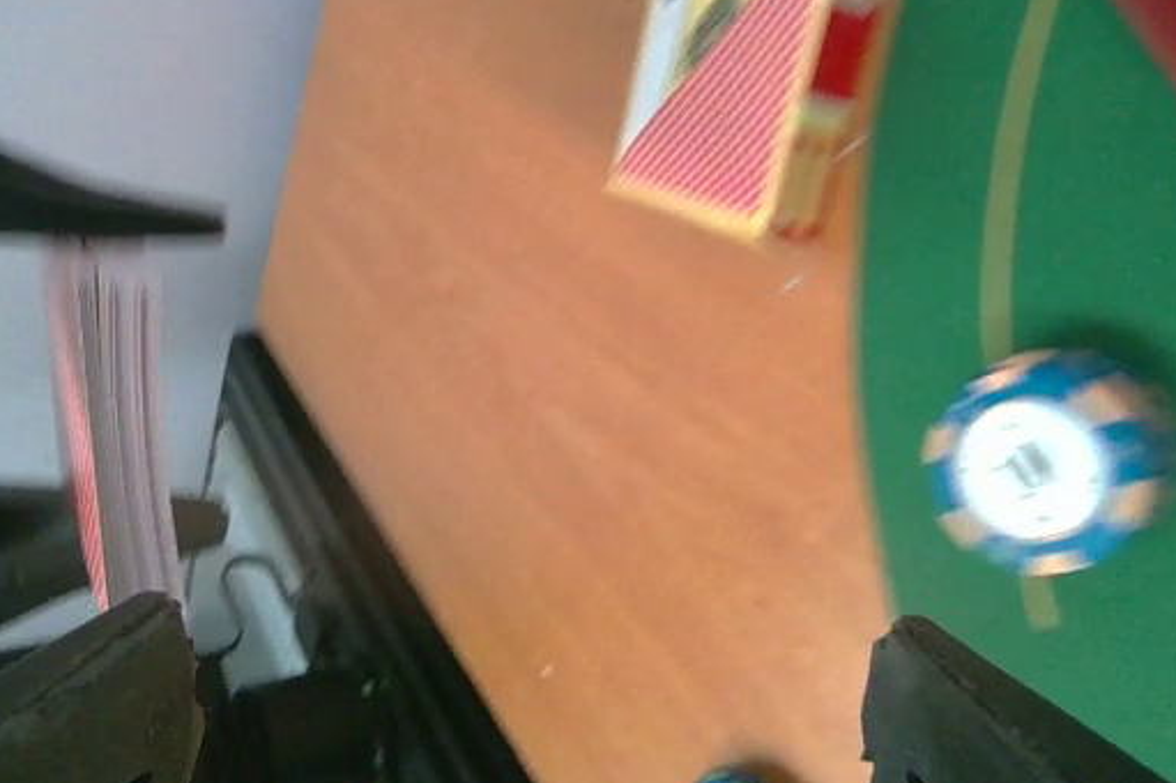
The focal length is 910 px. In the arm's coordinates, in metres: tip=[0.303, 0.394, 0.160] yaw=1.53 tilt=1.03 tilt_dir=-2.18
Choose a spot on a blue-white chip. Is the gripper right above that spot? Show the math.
Blue-white chip: at (1050, 459)
Going straight down, the gripper lands at: (1082, 535)
Gap right in the picture ≈ -0.006 m
Gap up in the picture ≈ 0.014 m
Picture right, in the arm's axes = (cos(yaw), sin(yaw)) = (cos(1.53), sin(1.53)) = (0.041, 0.999)
Picture up, in the arm's axes = (-sin(yaw), cos(yaw)) = (-0.999, 0.041)
Move = gap right × picture right + gap up × picture up = -0.006 × (0.041, 0.999) + 0.014 × (-0.999, 0.041) = (-0.014, -0.005) m
Goal = tip + move = (0.303, 0.394) + (-0.014, -0.005) = (0.289, 0.389) m
Distance to move = √((-0.014)² + (-0.005)²) = 0.015 m
Lined up (within 0.02 m)? 0.015 < 0.02, so yes
